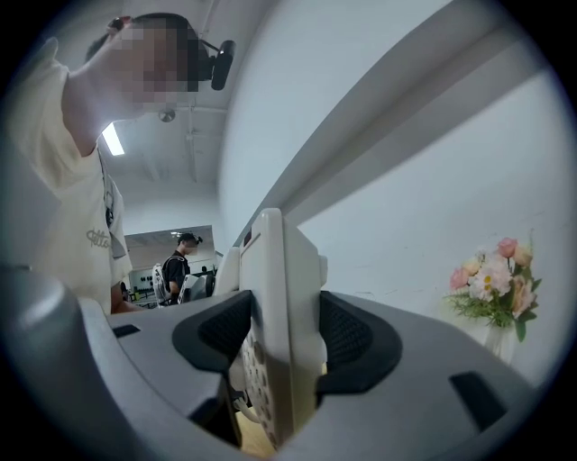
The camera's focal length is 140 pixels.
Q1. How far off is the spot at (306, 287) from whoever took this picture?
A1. 0.086 meters.

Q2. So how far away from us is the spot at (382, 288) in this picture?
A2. 0.371 meters.

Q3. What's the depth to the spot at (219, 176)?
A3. 2.281 meters.

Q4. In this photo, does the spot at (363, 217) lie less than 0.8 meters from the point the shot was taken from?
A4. Yep.

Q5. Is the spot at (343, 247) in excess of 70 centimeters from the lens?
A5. Nope.

